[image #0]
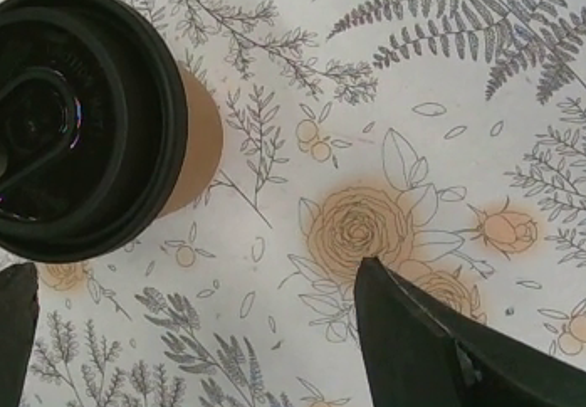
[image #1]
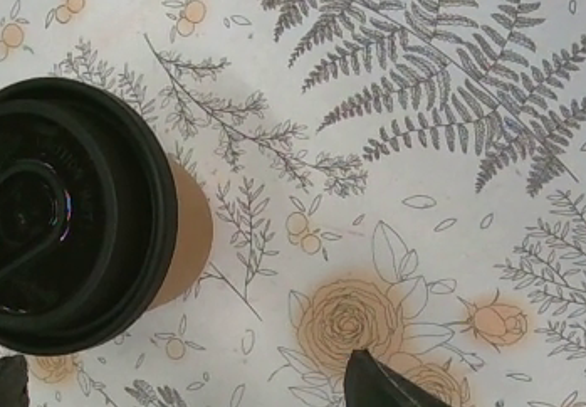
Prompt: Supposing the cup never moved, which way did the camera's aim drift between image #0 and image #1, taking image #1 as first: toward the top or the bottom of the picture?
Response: The bottom

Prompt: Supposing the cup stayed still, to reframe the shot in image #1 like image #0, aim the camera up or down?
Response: Down

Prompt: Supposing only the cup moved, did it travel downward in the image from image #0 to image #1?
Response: Yes

